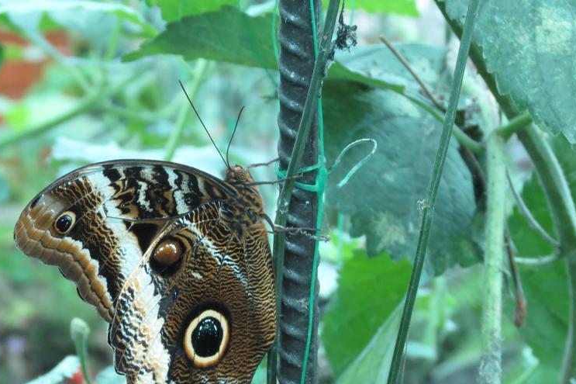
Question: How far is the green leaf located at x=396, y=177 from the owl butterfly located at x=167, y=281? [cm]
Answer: Approx. 7.7 cm.

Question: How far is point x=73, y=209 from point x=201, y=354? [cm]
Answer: Approx. 5.3 cm.

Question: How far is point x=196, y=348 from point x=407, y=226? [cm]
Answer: Approx. 7.4 cm.

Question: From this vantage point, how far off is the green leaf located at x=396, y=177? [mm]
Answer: Approx. 355 mm.

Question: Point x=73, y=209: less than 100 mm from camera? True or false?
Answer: False.

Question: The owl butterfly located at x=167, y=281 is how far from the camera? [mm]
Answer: Approx. 331 mm.

